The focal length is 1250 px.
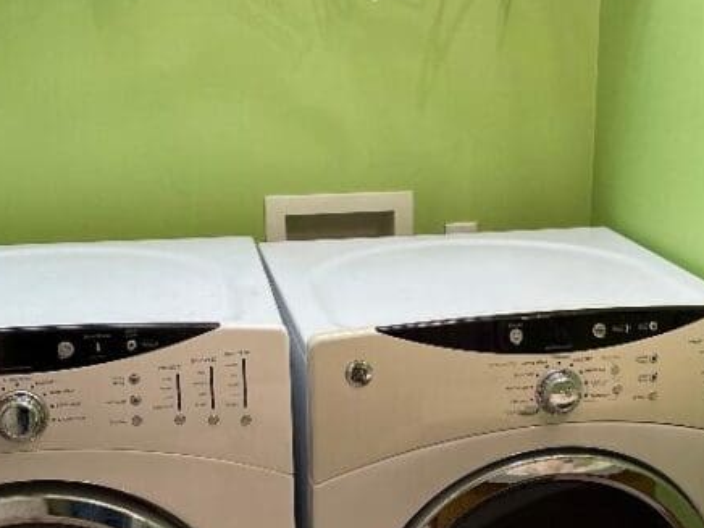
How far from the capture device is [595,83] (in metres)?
2.40

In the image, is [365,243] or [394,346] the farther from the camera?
[365,243]

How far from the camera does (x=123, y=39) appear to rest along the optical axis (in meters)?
2.23

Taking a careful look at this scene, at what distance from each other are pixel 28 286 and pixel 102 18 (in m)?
0.59

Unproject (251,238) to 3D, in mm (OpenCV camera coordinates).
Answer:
(-182, -46, 2283)

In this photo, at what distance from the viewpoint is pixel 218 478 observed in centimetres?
164

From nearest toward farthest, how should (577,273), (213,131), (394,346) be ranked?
(394,346) < (577,273) < (213,131)

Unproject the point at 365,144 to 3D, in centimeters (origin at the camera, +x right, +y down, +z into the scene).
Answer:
(3, -22, 234)

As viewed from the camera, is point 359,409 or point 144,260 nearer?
point 359,409

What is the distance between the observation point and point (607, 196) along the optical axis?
2371mm

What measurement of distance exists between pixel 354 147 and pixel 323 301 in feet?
1.97

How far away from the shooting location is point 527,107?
2.39 meters

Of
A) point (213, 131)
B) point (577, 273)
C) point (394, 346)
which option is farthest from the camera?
point (213, 131)

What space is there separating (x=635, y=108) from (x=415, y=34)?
424 millimetres

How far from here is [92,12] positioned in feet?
7.25

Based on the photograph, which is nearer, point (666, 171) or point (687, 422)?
point (687, 422)

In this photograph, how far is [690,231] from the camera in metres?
2.02

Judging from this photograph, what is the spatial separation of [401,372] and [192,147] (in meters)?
0.82

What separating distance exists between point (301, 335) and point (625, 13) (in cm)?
97

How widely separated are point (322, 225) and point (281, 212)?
91mm

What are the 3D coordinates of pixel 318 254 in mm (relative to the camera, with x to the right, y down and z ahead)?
(-55, -15, 2106)

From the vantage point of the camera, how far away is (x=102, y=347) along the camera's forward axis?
5.23 feet

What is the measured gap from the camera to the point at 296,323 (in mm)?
1729
